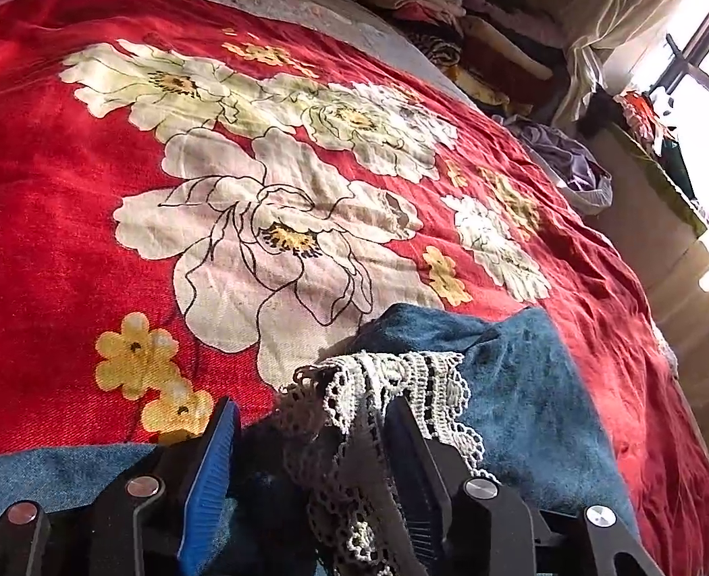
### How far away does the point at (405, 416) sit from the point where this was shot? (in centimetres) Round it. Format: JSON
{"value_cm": 10}

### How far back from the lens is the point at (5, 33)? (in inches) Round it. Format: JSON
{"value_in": 8}

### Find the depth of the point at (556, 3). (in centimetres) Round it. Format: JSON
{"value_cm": 153}

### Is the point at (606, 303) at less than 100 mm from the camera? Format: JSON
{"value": false}

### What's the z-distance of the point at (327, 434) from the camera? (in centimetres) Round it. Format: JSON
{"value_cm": 11}

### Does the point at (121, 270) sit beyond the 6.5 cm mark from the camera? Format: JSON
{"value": true}

